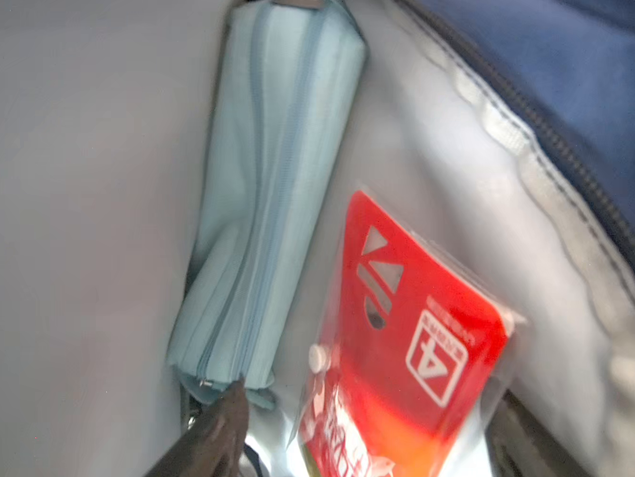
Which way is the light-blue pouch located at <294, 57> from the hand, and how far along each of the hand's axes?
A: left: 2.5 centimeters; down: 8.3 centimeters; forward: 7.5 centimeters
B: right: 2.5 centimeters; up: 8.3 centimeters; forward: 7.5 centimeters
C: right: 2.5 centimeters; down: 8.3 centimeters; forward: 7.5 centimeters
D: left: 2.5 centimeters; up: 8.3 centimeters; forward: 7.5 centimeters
D: left: 2.5 centimeters; up: 8.3 centimeters; forward: 7.5 centimeters
